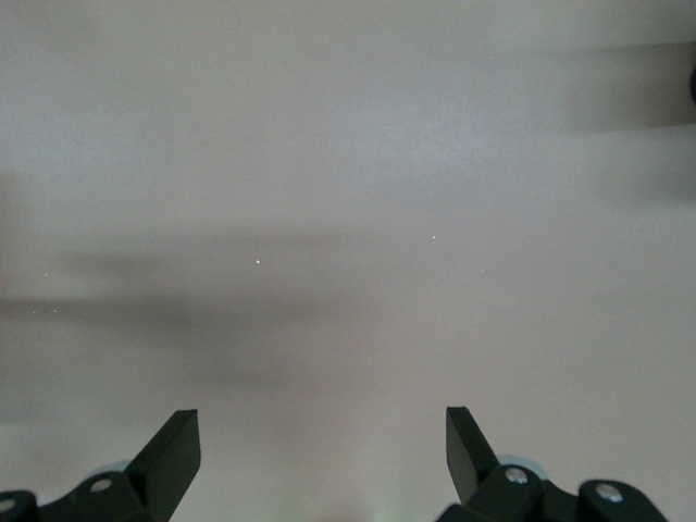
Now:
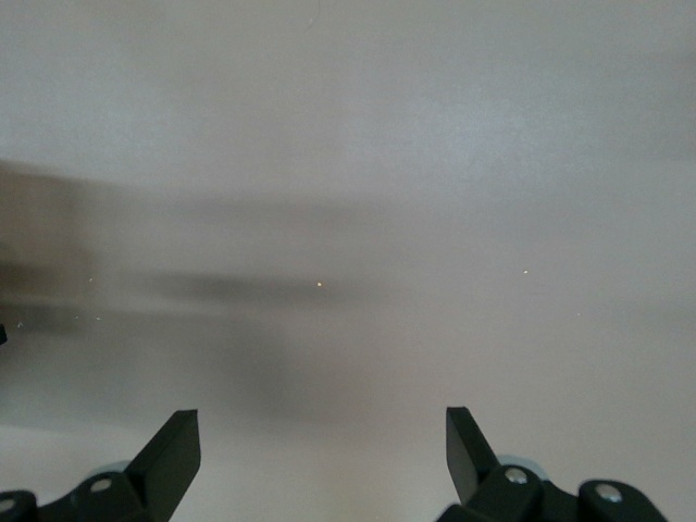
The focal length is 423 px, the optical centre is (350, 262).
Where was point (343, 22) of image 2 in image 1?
[260, 32]
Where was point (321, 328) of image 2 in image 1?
[262, 302]
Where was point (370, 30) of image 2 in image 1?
[284, 39]
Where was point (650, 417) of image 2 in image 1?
[549, 355]
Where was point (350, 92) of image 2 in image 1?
[271, 92]
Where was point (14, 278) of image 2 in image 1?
out of view
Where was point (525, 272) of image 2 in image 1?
[433, 238]
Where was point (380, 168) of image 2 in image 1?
[302, 155]
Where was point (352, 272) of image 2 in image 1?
[286, 249]
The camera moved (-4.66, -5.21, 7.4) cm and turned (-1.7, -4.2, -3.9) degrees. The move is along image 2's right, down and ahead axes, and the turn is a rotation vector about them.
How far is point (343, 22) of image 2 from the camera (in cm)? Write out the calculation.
Match in image 1: (260, 32)
Lens distortion: small
With the camera's turn undone = (260, 32) rotated by (1.7, 4.2, 3.9) degrees = (307, 14)
Shift in x = 307 − 343 = -36 px
Pixels from centre = 307 − 350 = -43 px
Depth = (focal length × move right − pixels from centre × move ahead) ÷ shift = (423 × (-4.66) − (-43) × 7.4) ÷ (-36) = (-1971.18 − (-318.2)) ÷ (-36) = -1652.98 ÷ (-36) = 45.9 cm
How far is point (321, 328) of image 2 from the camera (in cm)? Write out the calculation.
Match in image 1: (262, 302)
Lens distortion: small
With the camera's turn undone = (262, 302) rotated by (1.7, 4.2, 3.9) degrees = (292, 284)
Shift in y = 284 − 328 = -44 px
Pixels from centre = 284 − 262 = 22 px
Depth = (focal length × move down − pixels from centre × move ahead) ÷ shift = (423 × (-5.21) − 22 × 7.4) ÷ (-44) = (-2203.83 − 162.8) ÷ (-44) = -2366.63 ÷ (-44) = 53.8 cm
